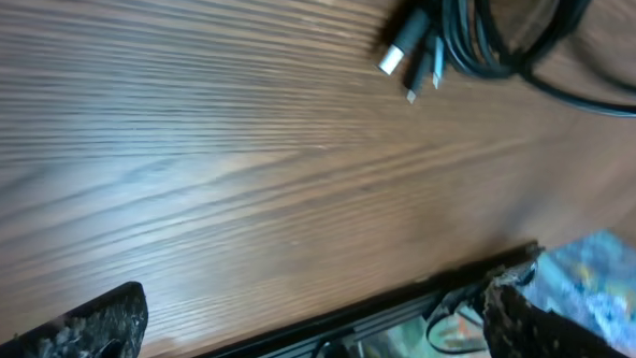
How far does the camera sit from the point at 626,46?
295 millimeters.
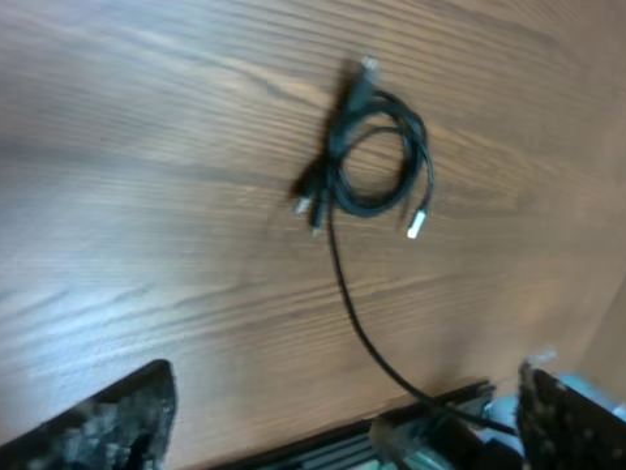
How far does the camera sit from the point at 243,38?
274 millimeters.
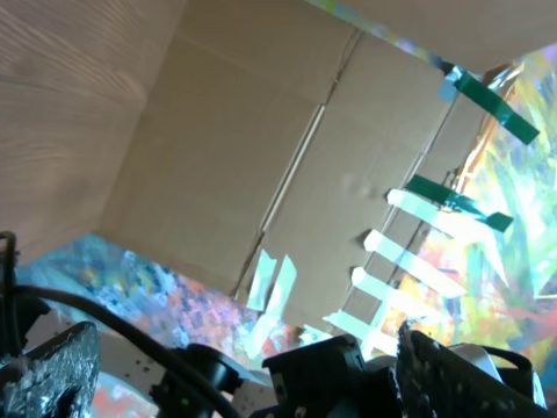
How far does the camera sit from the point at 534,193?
1111 millimeters.
